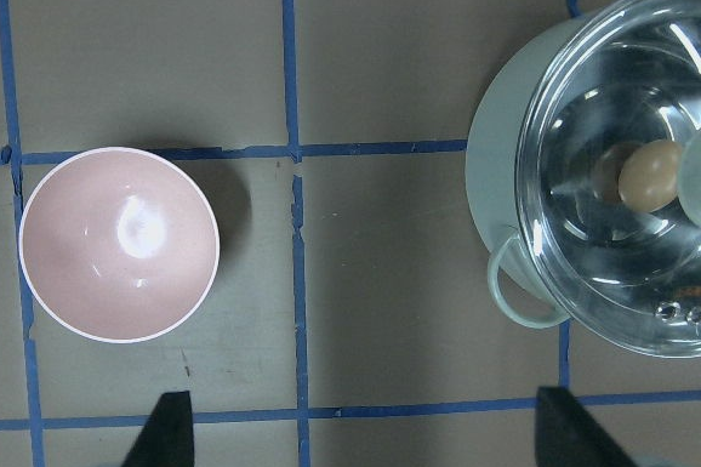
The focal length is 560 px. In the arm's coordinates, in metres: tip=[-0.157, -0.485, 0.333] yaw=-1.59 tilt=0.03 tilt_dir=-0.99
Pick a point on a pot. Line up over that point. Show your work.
Pot: pixel (583, 148)
Going straight down, the gripper lands at: (320, 233)
Offset right in the picture ≈ 0.215 m
Offset up in the picture ≈ 0.071 m
Picture right, in the arm's axes = (cos(yaw), sin(yaw)) = (cos(-1.59), sin(-1.59)) = (-0.019, -1.000)
Picture up, in the arm's axes = (-sin(yaw), cos(yaw)) = (1.000, -0.019)
Move = offset right * picture right + offset up * picture up = 0.215 * (-0.019, -1.000) + 0.071 * (1.000, -0.019) = (0.067, -0.216) m
Goal = tip + move = (-0.157, -0.485) + (0.067, -0.216) = (-0.090, -0.701) m
Distance to move = sqrt(0.067^2 + (-0.216)^2) = 0.226 m
Already lined up (within 0.02 m)? 0.226 >= 0.02, so no
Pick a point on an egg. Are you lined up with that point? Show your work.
Egg: pixel (648, 176)
Going straight down, the gripper lands at: (320, 233)
Offset right in the picture ≈ 0.243 m
Offset up in the picture ≈ 0.050 m
Picture right, in the arm's axes = (cos(yaw), sin(yaw)) = (cos(-1.59), sin(-1.59)) = (-0.019, -1.000)
Picture up, in the arm's axes = (-sin(yaw), cos(yaw)) = (1.000, -0.019)
Move = offset right * picture right + offset up * picture up = 0.243 * (-0.019, -1.000) + 0.050 * (1.000, -0.019) = (0.045, -0.244) m
Goal = tip + move = (-0.157, -0.485) + (0.045, -0.244) = (-0.112, -0.729) m
Distance to move = sqrt(0.045^2 + (-0.244)^2) = 0.248 m
Lined up (within 0.02 m)? 0.248 >= 0.02, so no
